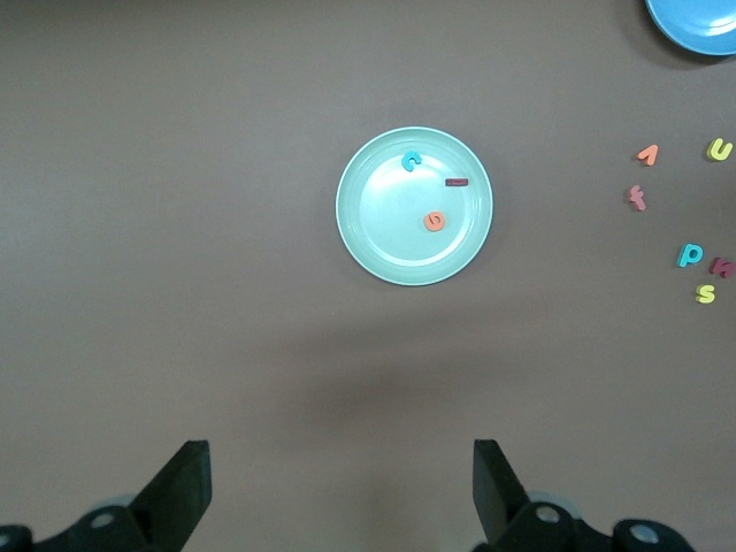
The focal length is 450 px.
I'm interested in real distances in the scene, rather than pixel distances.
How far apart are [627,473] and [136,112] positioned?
833 mm

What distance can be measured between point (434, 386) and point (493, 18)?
1.582 ft

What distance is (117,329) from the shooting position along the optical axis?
615 mm

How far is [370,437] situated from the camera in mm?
628

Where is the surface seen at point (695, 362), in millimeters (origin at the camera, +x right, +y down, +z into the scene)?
(443, 112, 605)

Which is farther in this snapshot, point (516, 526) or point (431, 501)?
point (431, 501)

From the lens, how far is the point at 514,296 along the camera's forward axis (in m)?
0.597

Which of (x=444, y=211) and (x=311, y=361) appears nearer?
(x=444, y=211)

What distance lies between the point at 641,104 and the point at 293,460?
0.666m

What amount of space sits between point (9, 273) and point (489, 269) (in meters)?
0.654

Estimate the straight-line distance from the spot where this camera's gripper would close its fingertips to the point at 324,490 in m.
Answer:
0.537

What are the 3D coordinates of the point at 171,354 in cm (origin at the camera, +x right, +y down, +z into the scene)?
(-27.8, 10.3, 61.8)

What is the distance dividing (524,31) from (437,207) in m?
0.242

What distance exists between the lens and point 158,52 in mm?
564

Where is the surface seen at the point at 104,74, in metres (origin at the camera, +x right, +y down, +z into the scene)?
(-0.345, -0.267, 0.569)

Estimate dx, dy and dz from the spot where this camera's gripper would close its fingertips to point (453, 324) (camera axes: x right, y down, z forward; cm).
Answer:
(12.1, -0.3, 44.0)

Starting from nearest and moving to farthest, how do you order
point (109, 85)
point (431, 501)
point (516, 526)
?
point (516, 526) → point (109, 85) → point (431, 501)

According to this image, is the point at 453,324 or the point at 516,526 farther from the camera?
the point at 453,324

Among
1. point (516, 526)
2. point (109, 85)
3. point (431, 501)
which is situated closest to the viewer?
point (516, 526)

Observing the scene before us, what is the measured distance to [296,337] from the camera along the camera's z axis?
2.004 feet

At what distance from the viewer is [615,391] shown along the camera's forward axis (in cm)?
61.2

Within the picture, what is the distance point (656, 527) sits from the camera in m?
0.096

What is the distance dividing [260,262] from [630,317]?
1.656 ft

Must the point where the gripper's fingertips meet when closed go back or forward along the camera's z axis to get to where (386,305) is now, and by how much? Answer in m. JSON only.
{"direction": "forward", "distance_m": 0.438}

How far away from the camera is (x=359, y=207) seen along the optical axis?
577 millimetres

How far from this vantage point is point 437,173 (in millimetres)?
571

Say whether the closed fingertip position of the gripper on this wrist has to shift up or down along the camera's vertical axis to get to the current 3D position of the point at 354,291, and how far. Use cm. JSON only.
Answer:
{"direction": "up", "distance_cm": 4.8}
